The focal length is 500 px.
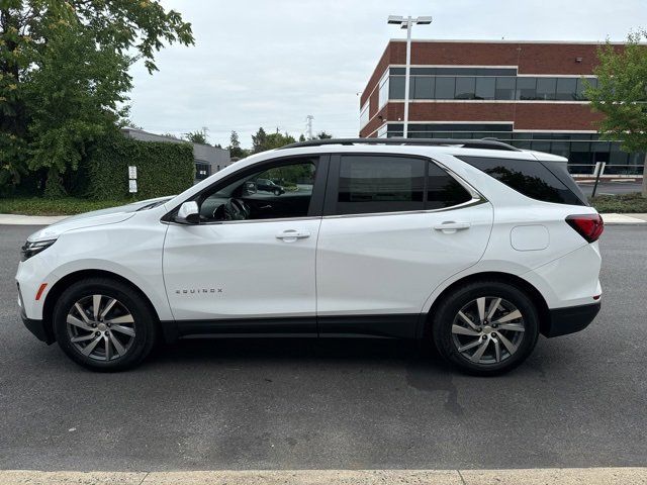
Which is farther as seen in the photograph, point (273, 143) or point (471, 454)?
point (273, 143)

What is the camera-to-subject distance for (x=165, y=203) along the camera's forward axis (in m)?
3.91

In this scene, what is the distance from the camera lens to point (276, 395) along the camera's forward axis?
12.0ft

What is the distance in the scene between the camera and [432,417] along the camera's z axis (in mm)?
3344

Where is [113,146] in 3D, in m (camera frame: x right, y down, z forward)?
(-8.60, -3.96, 20.69)

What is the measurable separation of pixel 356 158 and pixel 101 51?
19.0 metres

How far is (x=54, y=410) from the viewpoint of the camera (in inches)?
135

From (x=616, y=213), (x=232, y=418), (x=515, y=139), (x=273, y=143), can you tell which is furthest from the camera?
(x=273, y=143)

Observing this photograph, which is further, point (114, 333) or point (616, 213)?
point (616, 213)

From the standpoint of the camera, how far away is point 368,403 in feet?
11.6

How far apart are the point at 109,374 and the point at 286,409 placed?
5.03ft

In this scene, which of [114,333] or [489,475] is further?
[114,333]

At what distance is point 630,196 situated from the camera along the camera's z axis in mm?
22312

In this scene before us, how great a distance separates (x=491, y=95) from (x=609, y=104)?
23579 mm

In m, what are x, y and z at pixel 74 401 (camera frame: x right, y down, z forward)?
(-1.75, 1.12, 3.55)

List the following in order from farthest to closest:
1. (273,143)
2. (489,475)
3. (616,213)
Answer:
1. (273,143)
2. (616,213)
3. (489,475)

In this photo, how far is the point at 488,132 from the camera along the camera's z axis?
140ft

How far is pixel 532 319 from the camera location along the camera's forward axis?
3.77 metres

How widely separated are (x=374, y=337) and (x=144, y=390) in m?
1.76

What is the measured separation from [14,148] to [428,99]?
31.8m

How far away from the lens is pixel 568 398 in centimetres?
364

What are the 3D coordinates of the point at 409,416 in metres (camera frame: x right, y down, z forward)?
(0.57, 1.16, 3.35)

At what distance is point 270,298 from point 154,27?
2090 cm
